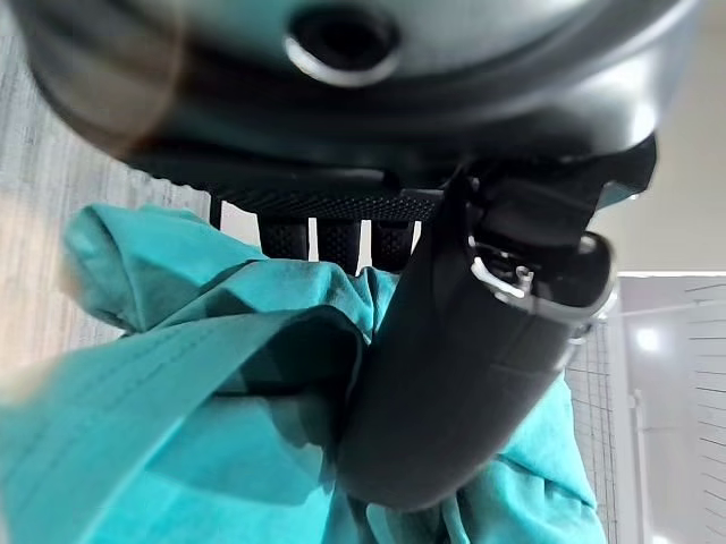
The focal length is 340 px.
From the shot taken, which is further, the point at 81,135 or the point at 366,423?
the point at 366,423

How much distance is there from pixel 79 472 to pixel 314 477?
49 mm

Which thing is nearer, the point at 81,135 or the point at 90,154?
the point at 81,135

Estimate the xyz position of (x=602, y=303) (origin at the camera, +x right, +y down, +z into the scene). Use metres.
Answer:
(0.040, 0.003, 0.062)

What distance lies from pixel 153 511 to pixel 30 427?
0.097 ft

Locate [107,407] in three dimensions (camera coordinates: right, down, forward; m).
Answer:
(-0.059, 0.026, 0.074)

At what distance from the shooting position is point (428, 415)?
0.256 ft

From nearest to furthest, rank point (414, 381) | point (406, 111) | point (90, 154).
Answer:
1. point (406, 111)
2. point (414, 381)
3. point (90, 154)

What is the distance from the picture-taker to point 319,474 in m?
0.091

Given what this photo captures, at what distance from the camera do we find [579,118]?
2.15 inches

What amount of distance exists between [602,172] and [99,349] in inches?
4.76

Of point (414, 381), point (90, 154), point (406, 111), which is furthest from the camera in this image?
point (90, 154)

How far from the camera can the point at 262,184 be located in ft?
0.240

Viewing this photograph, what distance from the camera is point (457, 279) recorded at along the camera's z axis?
0.064 m

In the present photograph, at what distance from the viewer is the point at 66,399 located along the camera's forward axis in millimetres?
73

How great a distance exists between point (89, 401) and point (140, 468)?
2.0 centimetres

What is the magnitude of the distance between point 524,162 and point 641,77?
0.064ft

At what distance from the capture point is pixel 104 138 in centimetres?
6.4

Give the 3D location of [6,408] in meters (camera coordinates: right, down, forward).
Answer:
(-0.077, 0.026, 0.070)

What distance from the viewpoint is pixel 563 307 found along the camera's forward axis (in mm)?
60

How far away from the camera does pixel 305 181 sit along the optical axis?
72 mm
